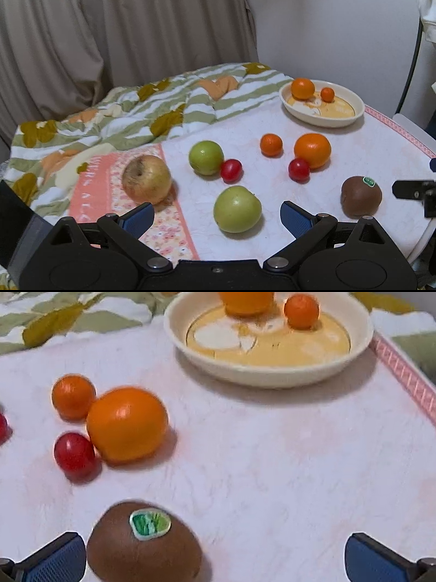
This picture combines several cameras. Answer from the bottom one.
**Determine the physical width of the small orange at [301, 310]. Give it in cm. Roughly is fine.**
Around 4 cm

**Let me check the distance from the brown kiwi at [144, 561] to the cream bowl at [365, 342]. Give it in cm. Roughly is fine.**
Around 26 cm

